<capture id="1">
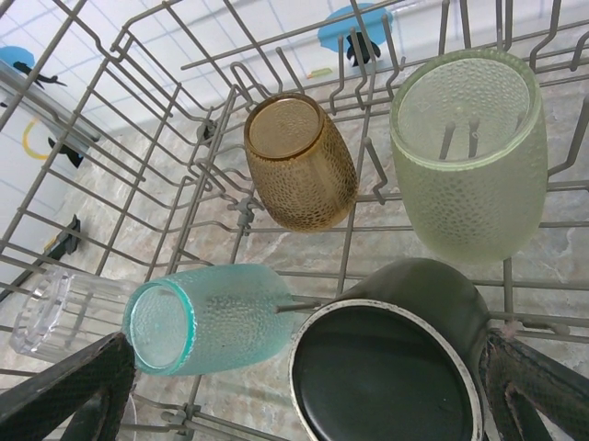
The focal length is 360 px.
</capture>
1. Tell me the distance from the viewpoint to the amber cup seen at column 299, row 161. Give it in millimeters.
203 millimeters
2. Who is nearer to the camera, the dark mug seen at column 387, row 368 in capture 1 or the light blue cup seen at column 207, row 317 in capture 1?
the dark mug
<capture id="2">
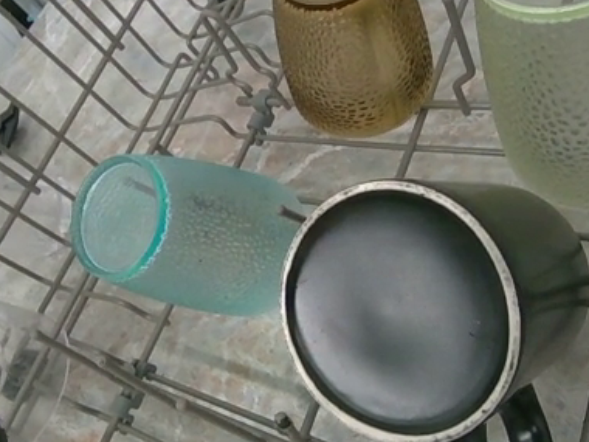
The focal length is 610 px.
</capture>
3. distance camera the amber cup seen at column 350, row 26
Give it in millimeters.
244 millimeters
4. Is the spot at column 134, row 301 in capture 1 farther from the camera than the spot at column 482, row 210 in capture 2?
yes
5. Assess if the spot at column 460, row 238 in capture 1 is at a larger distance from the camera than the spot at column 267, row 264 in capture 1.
no
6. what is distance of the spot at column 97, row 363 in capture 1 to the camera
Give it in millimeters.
80 millimeters
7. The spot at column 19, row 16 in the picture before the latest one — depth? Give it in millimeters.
493 millimeters
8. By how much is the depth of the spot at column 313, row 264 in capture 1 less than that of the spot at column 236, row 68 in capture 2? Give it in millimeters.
152 millimeters
